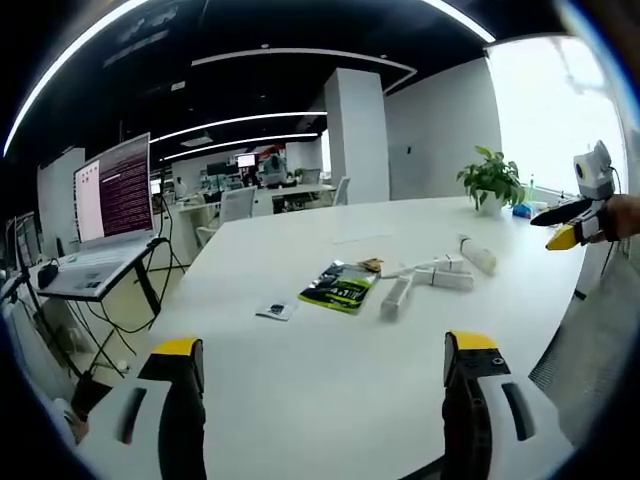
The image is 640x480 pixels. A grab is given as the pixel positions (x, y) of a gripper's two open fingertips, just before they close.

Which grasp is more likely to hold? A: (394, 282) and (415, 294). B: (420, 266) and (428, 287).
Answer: B

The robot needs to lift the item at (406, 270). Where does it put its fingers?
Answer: [[389, 287], [418, 288]]

